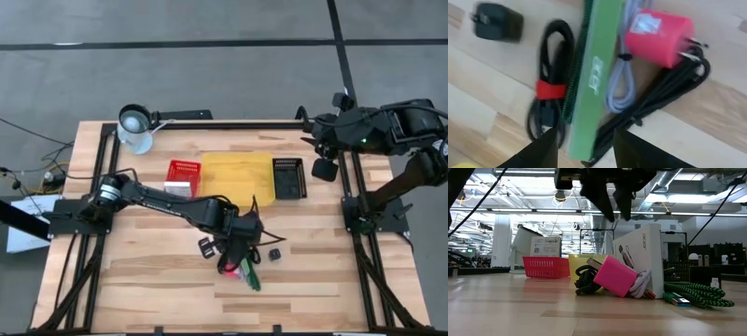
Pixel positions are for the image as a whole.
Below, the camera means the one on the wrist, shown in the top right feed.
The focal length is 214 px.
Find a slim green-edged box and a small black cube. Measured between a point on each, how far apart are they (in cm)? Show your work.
Slim green-edged box: at (590, 66), depth ≈ 13.0 cm
Small black cube: at (497, 20), depth ≈ 18.8 cm
Difference across the image ≈ 9.2 cm
Depth difference = 18.8 - 13.0 = 5.8 cm
Straight-line distance = √(difference across the image² + depth difference²) = √(9.2² + 5.8²) = 10.9 cm
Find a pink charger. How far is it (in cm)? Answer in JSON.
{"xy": [655, 29], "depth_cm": 15.7}
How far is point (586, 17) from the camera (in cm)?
19.5
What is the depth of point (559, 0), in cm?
20.9
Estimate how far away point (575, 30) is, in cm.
21.1
